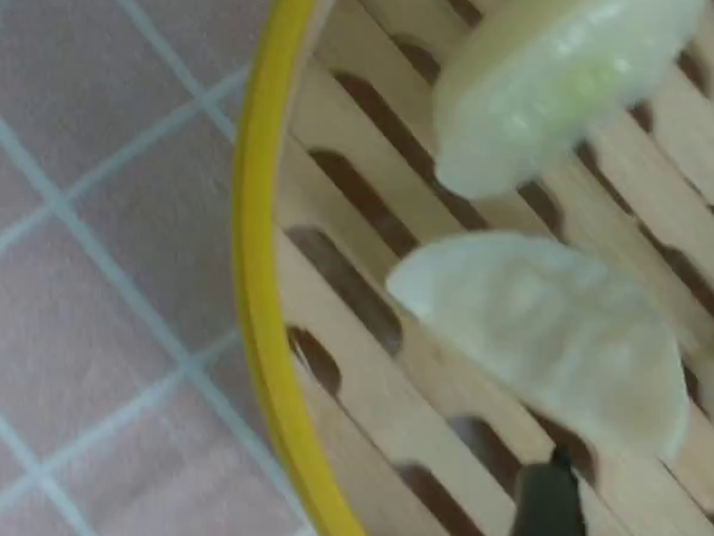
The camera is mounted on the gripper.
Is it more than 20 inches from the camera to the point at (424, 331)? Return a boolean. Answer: false
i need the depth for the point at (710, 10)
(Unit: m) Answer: approximately 0.218 metres
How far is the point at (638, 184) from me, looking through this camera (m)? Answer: approximately 0.216 metres
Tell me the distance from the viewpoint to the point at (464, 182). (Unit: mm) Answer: approximately 210 millimetres
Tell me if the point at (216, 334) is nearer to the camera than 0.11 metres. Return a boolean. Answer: false
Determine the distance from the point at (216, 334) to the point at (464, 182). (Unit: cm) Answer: approximately 7.0 centimetres
